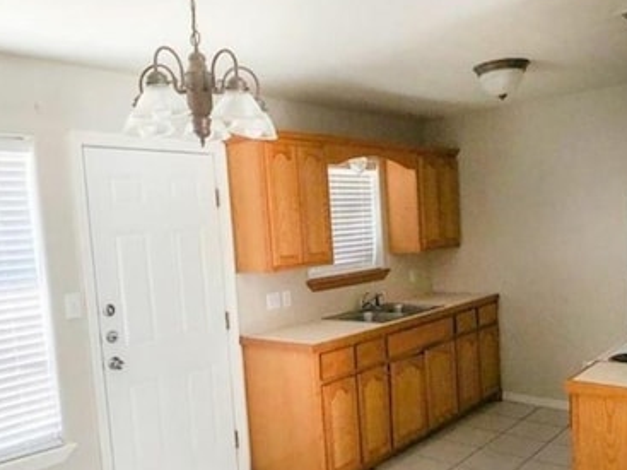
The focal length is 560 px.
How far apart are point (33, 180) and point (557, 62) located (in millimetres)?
2885

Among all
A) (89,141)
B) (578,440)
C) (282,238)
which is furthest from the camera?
(282,238)

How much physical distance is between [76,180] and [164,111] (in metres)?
1.28

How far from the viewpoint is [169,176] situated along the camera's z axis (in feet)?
10.4

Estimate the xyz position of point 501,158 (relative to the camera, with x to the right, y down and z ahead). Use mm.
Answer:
(1530, -617, 4516)

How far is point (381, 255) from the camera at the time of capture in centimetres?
445

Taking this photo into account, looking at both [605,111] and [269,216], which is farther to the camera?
[605,111]

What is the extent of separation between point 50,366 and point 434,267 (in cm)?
329

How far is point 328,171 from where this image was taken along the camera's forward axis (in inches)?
155

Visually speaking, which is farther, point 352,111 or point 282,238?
point 352,111

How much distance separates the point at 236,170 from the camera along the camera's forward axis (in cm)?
344

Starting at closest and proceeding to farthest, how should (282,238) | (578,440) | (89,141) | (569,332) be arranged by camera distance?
(578,440), (89,141), (282,238), (569,332)

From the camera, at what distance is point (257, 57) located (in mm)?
2902

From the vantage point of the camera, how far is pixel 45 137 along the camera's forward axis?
272cm

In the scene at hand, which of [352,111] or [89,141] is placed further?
[352,111]

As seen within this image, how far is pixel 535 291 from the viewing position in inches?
171

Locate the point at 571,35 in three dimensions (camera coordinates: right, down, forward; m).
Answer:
(1.28, -0.98, 2.77)

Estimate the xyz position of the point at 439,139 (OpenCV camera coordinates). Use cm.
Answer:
(111, -83, 488)

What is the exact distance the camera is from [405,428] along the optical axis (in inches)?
140

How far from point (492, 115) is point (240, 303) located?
2.61 metres

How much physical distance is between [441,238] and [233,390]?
84.8 inches

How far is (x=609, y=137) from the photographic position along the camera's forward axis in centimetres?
395

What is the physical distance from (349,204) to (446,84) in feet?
3.78
